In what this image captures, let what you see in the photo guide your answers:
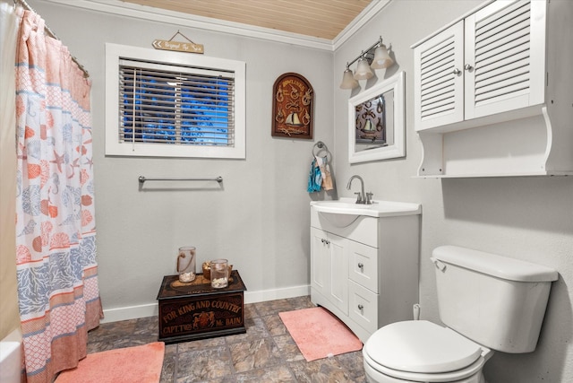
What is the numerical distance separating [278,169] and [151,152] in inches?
42.9

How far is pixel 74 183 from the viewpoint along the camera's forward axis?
6.01 feet

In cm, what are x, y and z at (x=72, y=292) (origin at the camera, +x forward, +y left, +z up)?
(167, 121, -57)

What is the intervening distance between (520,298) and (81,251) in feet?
7.65

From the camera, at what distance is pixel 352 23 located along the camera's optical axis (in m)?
2.55

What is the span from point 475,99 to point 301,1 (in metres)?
1.57

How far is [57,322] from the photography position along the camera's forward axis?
1615mm

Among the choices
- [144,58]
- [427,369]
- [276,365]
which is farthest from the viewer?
[144,58]

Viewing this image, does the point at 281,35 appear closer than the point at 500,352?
No

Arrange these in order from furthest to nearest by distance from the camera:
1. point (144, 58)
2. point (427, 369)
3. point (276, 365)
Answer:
1. point (144, 58)
2. point (276, 365)
3. point (427, 369)

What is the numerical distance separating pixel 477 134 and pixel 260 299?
214cm

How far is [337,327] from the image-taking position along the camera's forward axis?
220 cm

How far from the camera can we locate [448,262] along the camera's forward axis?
1479 millimetres

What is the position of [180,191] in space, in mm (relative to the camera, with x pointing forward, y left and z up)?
(2502, 892, 0)

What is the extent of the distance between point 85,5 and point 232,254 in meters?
2.24

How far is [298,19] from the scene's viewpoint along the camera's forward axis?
251cm

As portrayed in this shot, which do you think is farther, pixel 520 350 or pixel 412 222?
pixel 412 222

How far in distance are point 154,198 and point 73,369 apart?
47.9 inches

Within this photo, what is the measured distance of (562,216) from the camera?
1.19 metres

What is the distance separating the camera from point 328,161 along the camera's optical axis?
293 cm

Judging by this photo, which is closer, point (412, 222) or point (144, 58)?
point (412, 222)

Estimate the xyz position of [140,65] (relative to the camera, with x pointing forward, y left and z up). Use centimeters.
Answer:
(238, 117, 101)

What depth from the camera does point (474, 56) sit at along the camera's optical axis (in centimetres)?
131
